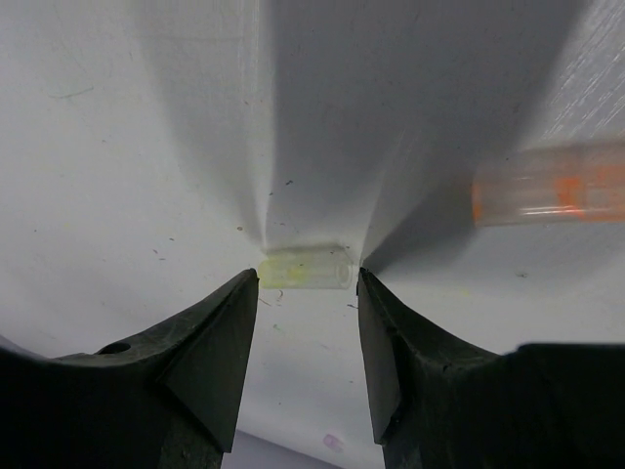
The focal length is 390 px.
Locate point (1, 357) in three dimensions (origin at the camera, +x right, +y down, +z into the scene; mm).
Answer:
(-31, 12, 36)

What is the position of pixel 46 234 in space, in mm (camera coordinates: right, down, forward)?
(-159, 1, 220)

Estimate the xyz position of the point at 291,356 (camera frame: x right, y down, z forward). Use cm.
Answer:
(-2.0, 8.4, 26.0)

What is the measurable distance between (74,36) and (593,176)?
0.13 meters

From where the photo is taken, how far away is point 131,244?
195mm

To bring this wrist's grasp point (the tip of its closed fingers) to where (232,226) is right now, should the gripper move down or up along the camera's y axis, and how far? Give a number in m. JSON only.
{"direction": "up", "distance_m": 0.021}

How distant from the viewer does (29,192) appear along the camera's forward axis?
0.602 feet

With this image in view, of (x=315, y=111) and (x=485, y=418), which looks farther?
(x=315, y=111)

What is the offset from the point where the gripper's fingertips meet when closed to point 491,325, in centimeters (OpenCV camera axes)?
(7.4, 1.9, 0.3)

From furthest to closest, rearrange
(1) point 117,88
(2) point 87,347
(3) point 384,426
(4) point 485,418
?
(2) point 87,347
(1) point 117,88
(3) point 384,426
(4) point 485,418

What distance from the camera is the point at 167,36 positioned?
3.63 inches

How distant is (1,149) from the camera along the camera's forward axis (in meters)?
0.16

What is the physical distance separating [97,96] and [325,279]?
10.0cm

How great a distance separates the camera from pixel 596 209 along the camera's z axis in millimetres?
90

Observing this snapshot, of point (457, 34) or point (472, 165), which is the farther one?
point (472, 165)

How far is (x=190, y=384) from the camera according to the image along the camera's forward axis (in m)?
0.08

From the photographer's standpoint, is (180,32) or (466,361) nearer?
(466,361)

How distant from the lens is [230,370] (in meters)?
0.11

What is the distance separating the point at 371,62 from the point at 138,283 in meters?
0.21

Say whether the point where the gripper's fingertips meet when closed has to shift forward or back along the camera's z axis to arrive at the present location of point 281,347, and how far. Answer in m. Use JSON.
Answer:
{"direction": "forward", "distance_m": 0.102}

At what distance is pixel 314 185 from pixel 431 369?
73 mm

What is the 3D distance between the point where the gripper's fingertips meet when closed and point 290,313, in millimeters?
59

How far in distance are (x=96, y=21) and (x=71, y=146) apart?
63 mm

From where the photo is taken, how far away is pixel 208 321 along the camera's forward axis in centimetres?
9.3

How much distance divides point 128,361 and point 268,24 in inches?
2.84

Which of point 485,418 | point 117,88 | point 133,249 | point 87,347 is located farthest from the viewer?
point 87,347

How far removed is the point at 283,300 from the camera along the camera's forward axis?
7.56 inches
